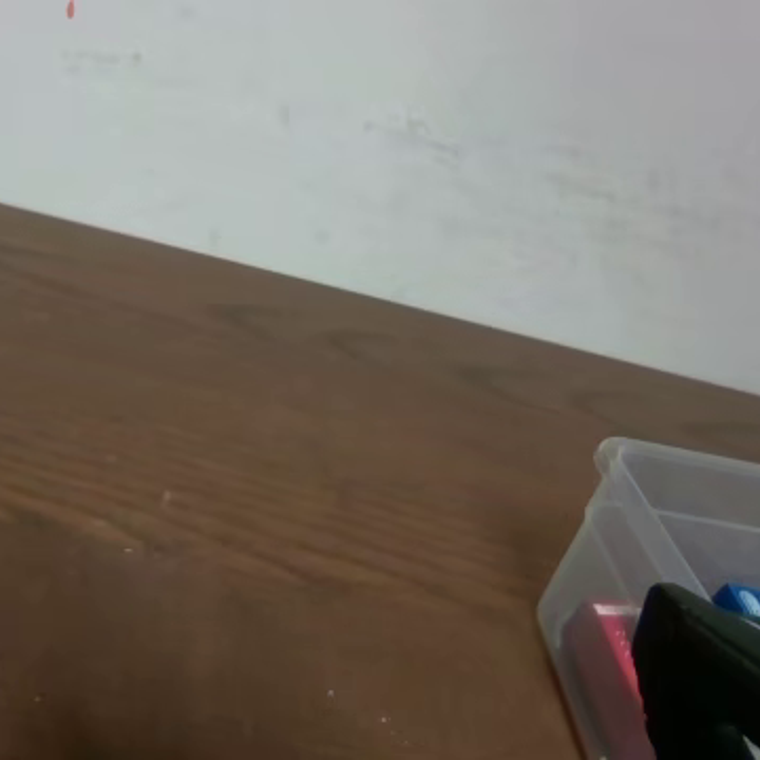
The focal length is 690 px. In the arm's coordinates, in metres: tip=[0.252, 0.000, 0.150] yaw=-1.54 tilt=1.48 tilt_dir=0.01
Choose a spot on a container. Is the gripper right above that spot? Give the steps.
Container: at (704, 520)
Spot straight below the gripper: below the picture
Error right in the picture ≈ 0.227 m
Error up in the picture ≈ 0.181 m
Picture right, in the arm's axes = (cos(yaw), sin(yaw)) = (cos(-1.54), sin(-1.54)) = (0.031, -1.000)
Picture up, in the arm's axes = (-sin(yaw), cos(yaw)) = (1.000, 0.031)
Move = error right × picture right + error up × picture up = 0.227 × (0.031, -1.000) + 0.181 × (1.000, 0.031) = (0.188, -0.221) m
New position = tip + move = (0.252, 0.000) + (0.188, -0.221) = (0.440, -0.221) m
Length of the move = √(0.188² + (-0.221)²) = 0.290 m
Lined up (within 0.02 m)? 0.290 ≥ 0.02, so no
